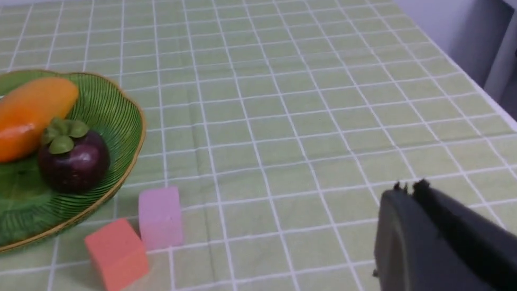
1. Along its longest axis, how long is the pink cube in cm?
5.0cm
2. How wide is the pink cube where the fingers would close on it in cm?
3.5cm
